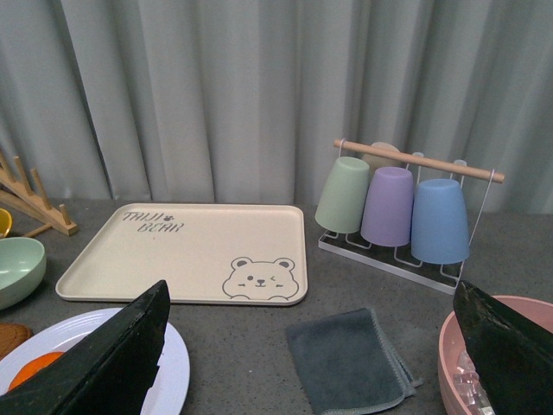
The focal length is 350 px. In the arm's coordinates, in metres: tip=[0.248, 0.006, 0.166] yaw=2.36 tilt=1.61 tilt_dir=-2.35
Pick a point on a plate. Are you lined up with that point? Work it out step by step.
Plate: at (166, 397)
Spot straight below the gripper: below the image
Offset right in the image ≈ -0.127 m
Offset up in the image ≈ 0.140 m
Image right, in the arm's axes = (cos(yaw), sin(yaw)) = (cos(2.36), sin(2.36)) = (-0.710, 0.704)
Image up, in the arm's axes = (-sin(yaw), cos(yaw)) = (-0.704, -0.710)
Move = offset right × image right + offset up × image up = -0.127 × (-0.710, 0.704) + 0.140 × (-0.704, -0.710) = (-0.008, -0.189) m
New position = tip + move = (0.248, 0.006) + (-0.008, -0.189) = (0.240, -0.183) m
Length of the move = √((-0.008)² + (-0.189)²) = 0.189 m
Lined up (within 0.02 m)? 0.189 ≥ 0.02, so no
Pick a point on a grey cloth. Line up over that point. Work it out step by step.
Grey cloth: at (352, 373)
Spot straight below the gripper: below the image
Offset right in the image ≈ 0.069 m
Offset up in the image ≈ 0.180 m
Image right, in the arm's axes = (cos(yaw), sin(yaw)) = (cos(2.36), sin(2.36)) = (-0.710, 0.704)
Image up, in the arm's axes = (-sin(yaw), cos(yaw)) = (-0.704, -0.710)
Move = offset right × image right + offset up × image up = 0.069 × (-0.710, 0.704) + 0.180 × (-0.704, -0.710) = (-0.176, -0.079) m
New position = tip + move = (0.248, 0.006) + (-0.176, -0.079) = (0.072, -0.073) m
Length of the move = √((-0.176)² + (-0.079)²) = 0.193 m
Already lined up (within 0.02 m)? 0.193 ≥ 0.02, so no
